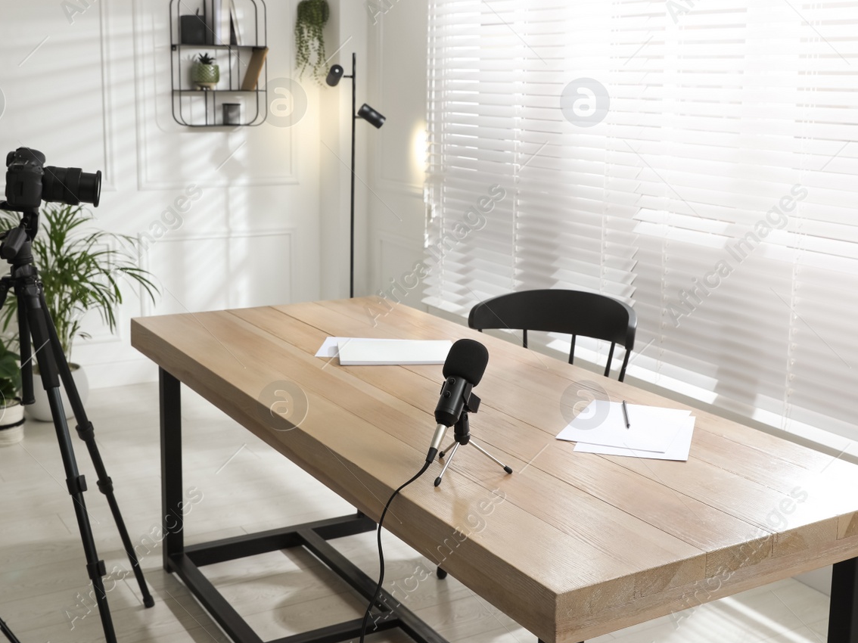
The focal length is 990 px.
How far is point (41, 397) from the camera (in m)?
4.35
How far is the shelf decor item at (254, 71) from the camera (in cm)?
504.7
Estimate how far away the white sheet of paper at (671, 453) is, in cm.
180.7
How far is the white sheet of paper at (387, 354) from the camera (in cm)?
243.9
